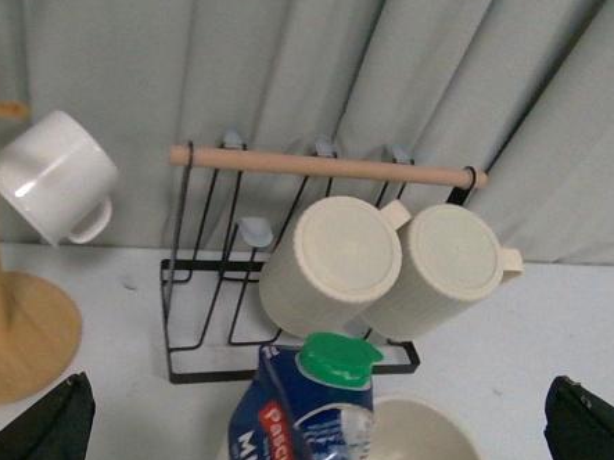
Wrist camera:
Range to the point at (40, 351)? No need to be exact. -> Around 40 cm.
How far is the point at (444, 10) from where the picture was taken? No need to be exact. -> Around 40 cm.
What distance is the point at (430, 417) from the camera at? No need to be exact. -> Around 37 cm.
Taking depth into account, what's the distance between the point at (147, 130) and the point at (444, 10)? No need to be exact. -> Around 23 cm.
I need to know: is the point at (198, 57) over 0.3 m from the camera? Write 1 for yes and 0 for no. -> 1
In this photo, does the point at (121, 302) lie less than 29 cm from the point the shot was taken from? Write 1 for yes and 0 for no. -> 0
